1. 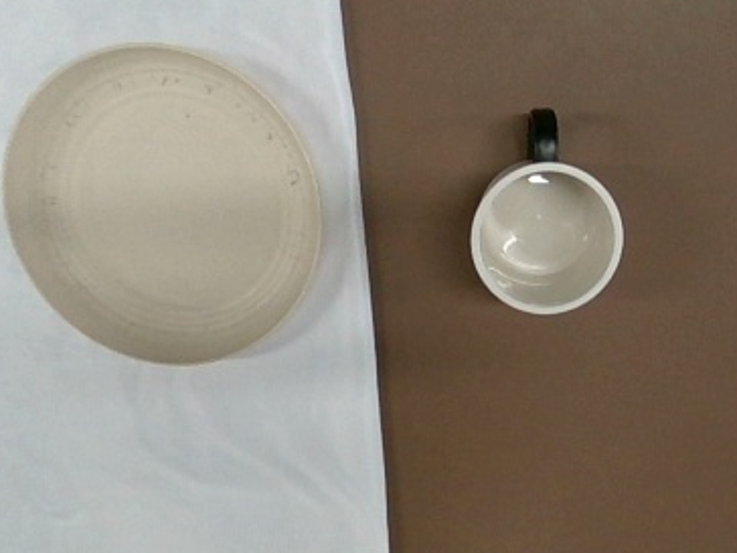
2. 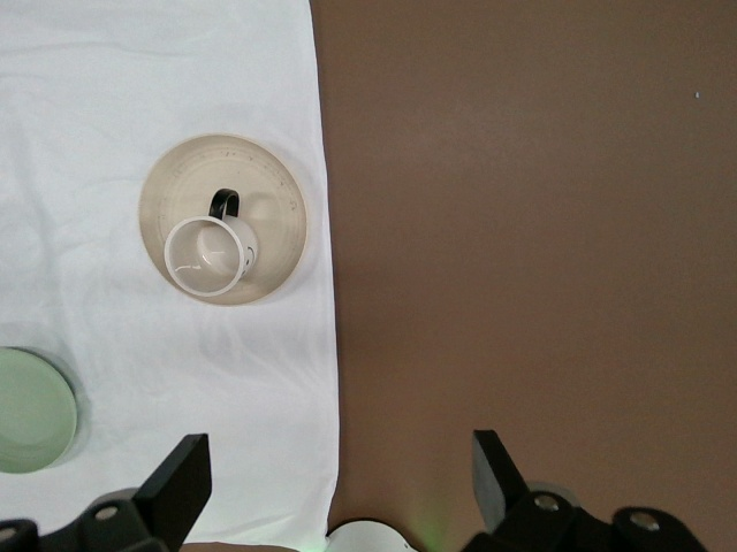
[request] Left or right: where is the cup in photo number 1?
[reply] right
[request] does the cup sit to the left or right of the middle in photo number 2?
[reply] left
